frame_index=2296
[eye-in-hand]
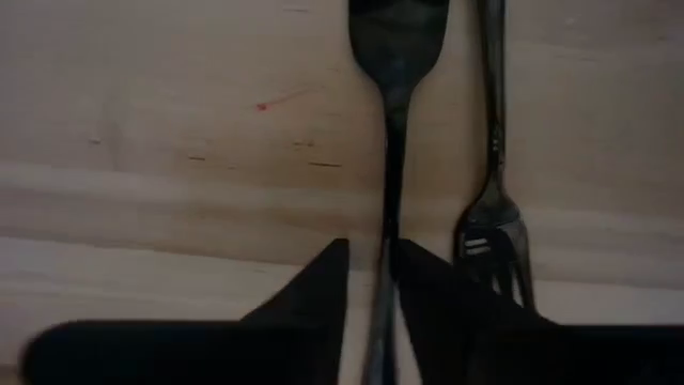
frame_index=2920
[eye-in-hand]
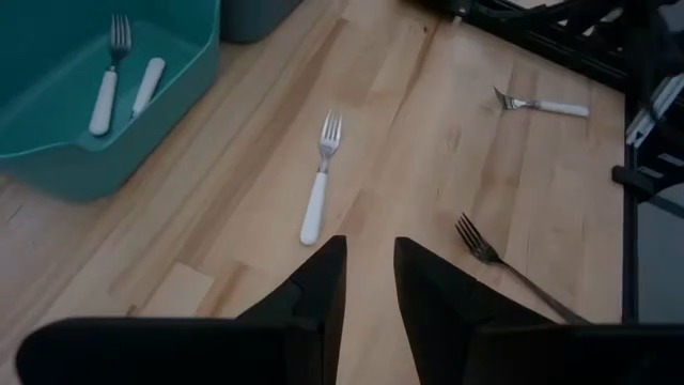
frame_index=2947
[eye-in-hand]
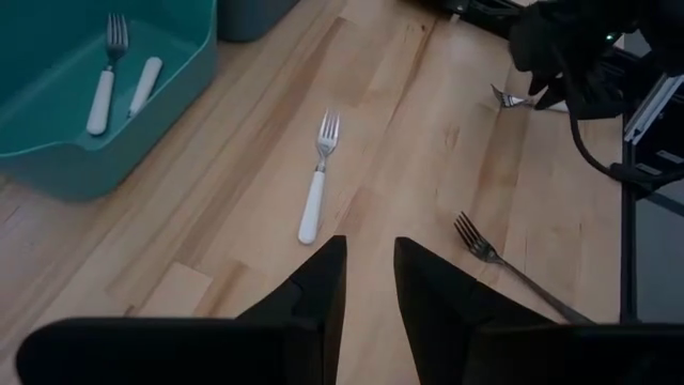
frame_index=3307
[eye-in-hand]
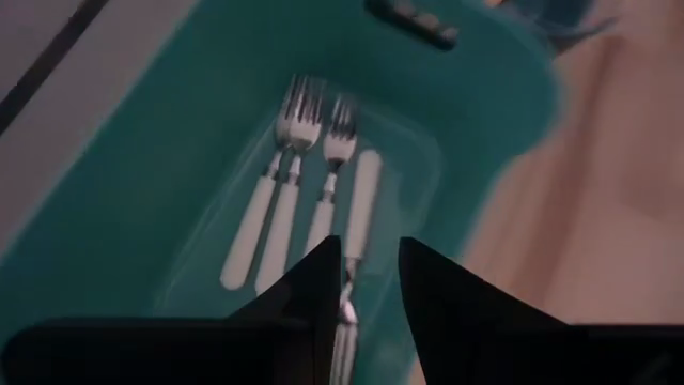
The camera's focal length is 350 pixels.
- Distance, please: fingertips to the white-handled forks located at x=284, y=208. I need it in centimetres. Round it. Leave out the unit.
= 16
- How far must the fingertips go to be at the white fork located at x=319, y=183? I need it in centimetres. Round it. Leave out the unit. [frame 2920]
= 29
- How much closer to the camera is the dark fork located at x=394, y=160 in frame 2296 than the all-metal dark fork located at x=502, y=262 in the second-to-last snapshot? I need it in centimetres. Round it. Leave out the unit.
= 31
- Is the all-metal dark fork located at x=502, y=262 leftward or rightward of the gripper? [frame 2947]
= right
